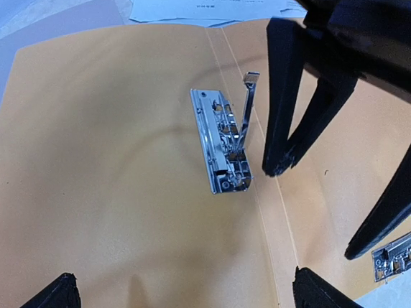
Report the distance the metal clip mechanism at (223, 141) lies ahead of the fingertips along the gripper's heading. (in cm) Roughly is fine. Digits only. 13
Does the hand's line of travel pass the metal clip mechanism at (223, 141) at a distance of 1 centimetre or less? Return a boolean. False
